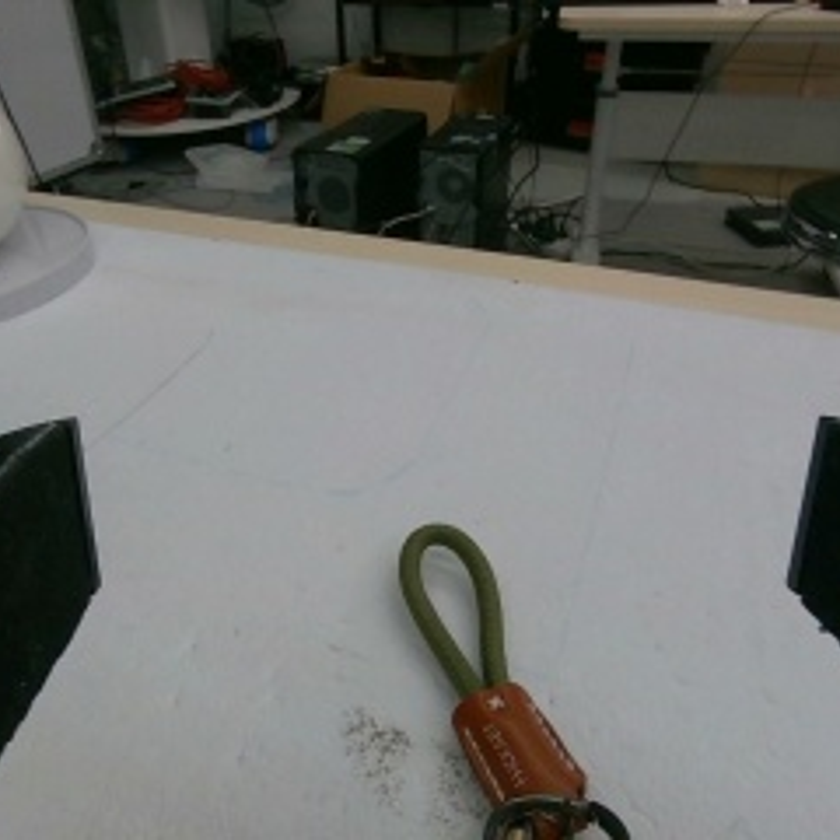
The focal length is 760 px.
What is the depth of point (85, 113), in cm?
247.7
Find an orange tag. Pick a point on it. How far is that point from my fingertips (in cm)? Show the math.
Where the fingertips would meet: at (419, 463), depth: about 11.2 cm
Orange tag: at (516, 754), depth: about 19.1 cm
Ahead = object depth - fingertip depth = 19.1 - 11.2 = 7.9 cm
Right of the fingertips: about 3.1 cm
Down from the fingertips: about 7.8 cm
Total distance = sqrt(ahead^2 + right^2 + down^2) = sqrt(7.9^2 + 3.1^2 + 7.8^2) = 11.5 cm
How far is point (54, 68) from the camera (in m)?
2.34
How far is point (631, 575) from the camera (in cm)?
25.6
